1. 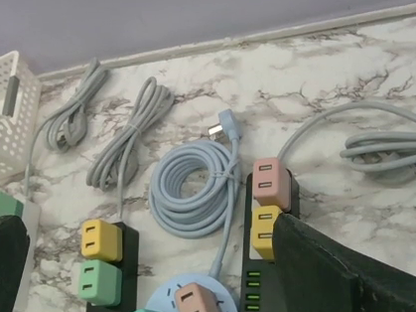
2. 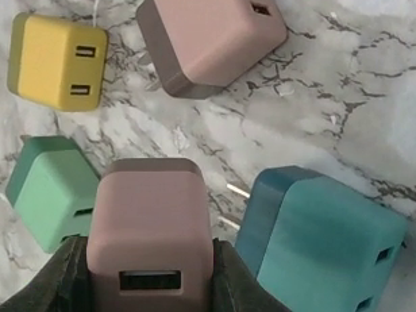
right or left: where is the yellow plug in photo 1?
left

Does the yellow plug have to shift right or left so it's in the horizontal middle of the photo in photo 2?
right

